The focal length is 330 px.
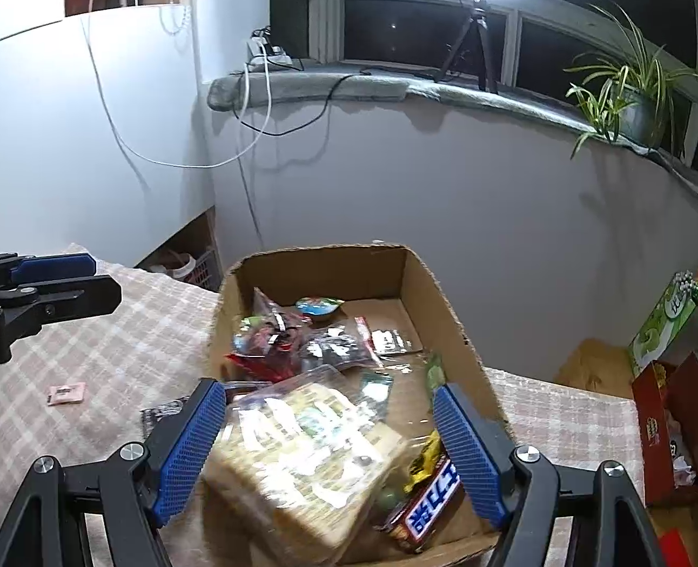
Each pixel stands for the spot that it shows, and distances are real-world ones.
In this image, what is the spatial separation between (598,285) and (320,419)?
2.175 feet

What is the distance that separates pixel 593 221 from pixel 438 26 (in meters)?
0.97

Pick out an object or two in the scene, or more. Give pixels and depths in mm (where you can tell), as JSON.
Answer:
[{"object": "open cardboard box", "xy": [319, 258], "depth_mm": 300}, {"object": "large pale cracker bag", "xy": [302, 465], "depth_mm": 136}, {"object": "small pink packet", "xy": [65, 393], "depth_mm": 212}, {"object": "red box", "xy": [681, 432]}, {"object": "potted plant", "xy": [633, 98]}]

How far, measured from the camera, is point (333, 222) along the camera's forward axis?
0.69 m

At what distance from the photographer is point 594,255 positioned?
1.712 ft

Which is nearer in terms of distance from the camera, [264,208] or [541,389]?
[541,389]

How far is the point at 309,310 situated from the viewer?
0.28 m

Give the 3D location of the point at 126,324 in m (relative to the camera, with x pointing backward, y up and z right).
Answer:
(-0.289, -0.041, -0.232)

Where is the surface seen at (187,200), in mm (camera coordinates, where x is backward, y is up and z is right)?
(-679, 194, -365)

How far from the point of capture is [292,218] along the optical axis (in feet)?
2.37

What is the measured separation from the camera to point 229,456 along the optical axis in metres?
0.12

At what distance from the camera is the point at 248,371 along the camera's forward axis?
22.0cm

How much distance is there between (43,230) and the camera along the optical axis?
0.35m

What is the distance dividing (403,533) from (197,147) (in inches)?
30.60

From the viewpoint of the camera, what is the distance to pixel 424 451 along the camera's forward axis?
0.576ft

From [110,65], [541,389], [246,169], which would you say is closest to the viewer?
[541,389]

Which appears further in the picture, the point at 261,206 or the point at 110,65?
the point at 261,206

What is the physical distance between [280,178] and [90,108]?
41.8cm
